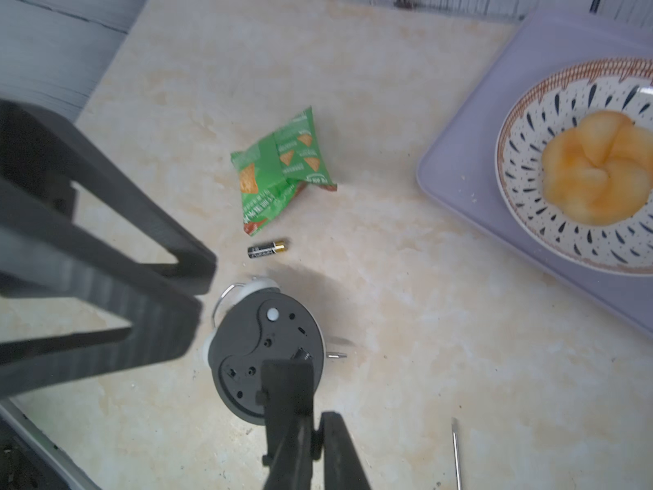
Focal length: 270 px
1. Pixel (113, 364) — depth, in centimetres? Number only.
6.8
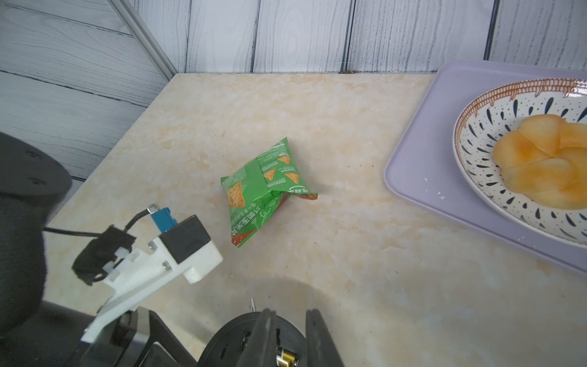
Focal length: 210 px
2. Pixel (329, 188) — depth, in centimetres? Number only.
29.1
